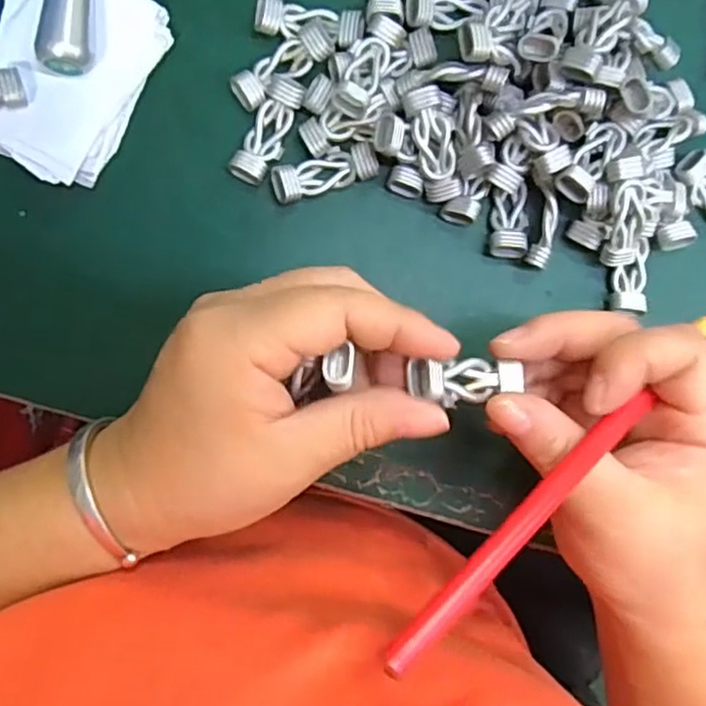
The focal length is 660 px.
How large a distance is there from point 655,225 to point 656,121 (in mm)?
43

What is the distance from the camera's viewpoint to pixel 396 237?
0.29 meters

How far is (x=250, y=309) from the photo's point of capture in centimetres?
19.3

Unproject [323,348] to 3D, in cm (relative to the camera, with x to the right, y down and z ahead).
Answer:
(-0.9, -0.2, 19.8)

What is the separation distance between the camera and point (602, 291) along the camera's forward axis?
0.30m

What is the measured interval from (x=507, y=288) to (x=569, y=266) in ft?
0.09

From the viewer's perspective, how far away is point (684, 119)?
0.28 meters

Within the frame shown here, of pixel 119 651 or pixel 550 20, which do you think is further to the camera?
pixel 550 20

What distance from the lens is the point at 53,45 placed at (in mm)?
252

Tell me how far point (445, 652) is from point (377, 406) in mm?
98

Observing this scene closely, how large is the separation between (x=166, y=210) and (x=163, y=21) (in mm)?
78

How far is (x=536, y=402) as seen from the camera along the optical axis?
226 millimetres

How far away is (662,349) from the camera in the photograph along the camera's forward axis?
0.706 ft

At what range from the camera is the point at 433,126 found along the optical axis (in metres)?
0.27

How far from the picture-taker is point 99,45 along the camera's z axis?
26.9cm

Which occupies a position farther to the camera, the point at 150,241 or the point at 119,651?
the point at 150,241

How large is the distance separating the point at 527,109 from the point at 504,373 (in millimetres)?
109

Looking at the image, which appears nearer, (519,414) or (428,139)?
(519,414)

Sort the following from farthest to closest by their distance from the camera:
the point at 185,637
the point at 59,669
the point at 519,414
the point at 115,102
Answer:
1. the point at 115,102
2. the point at 519,414
3. the point at 185,637
4. the point at 59,669

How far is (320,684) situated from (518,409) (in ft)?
0.35

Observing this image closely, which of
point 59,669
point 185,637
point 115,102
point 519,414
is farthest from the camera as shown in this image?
point 115,102

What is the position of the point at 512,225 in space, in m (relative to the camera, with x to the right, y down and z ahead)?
(0.069, -0.056, 0.291)

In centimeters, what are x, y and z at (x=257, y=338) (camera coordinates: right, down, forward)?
(-2.7, -0.4, 18.8)
